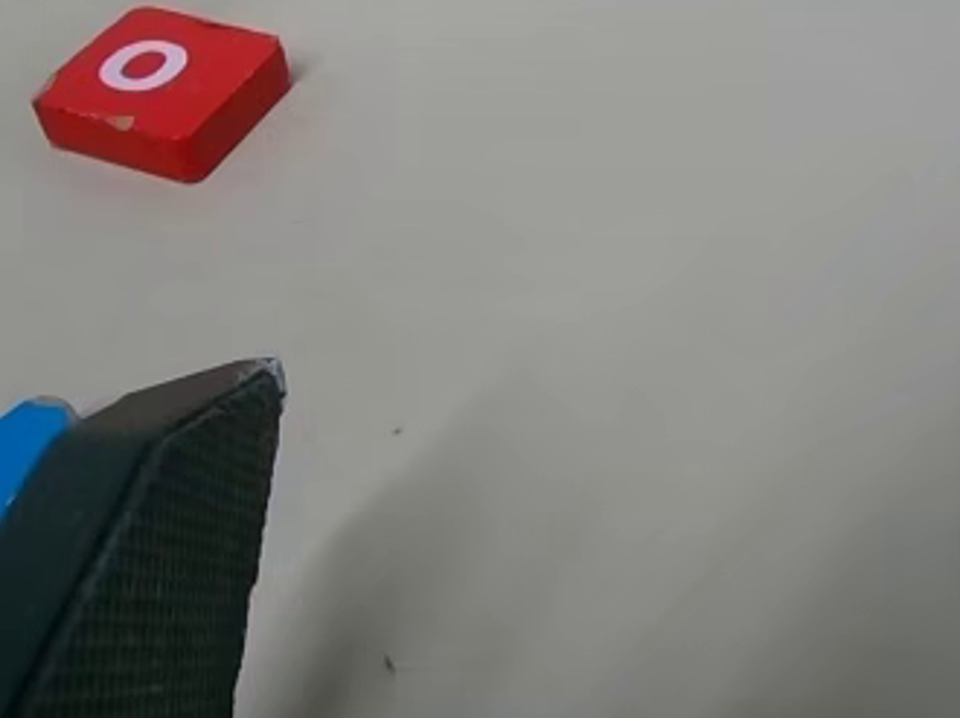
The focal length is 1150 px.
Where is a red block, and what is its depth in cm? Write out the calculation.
Pixel: (170, 88)
Edge pixels: (61, 67), (259, 116)
Size in the image = sqrt((259 - 61)**2 + (116 - 67)**2) = 204 px
Physical size ~ 3.3 cm
Distance from the camera = focal length * physical size / size in the image = 1150 * 3.3 / 204 = 18.6 cm
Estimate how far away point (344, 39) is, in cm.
19.7
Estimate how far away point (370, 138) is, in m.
0.178
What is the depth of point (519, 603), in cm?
12.0
